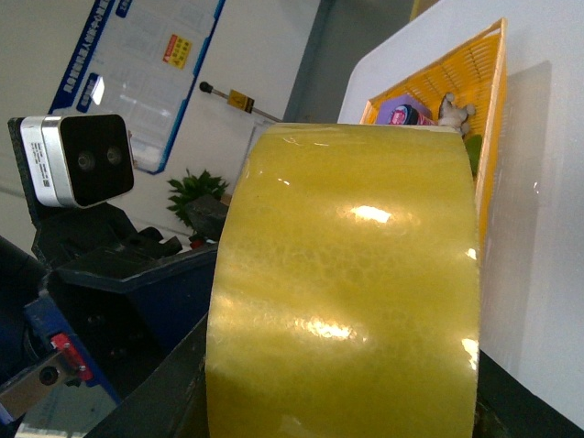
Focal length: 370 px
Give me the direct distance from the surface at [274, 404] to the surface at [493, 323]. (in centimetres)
39.4
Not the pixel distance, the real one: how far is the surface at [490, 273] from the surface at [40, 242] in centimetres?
42.2
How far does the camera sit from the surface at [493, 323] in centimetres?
38.7
